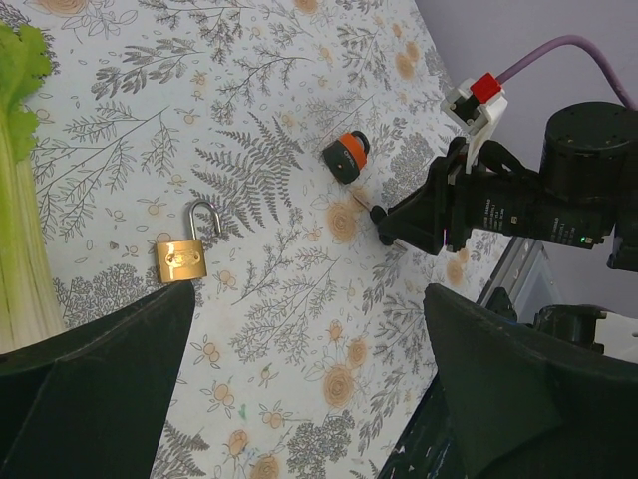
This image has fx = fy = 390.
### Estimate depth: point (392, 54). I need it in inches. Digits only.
21.4

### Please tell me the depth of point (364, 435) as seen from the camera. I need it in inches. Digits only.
15.9

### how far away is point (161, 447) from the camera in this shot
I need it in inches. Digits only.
11.1

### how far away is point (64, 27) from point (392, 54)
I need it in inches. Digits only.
16.0

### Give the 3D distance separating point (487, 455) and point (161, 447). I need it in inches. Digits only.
10.2

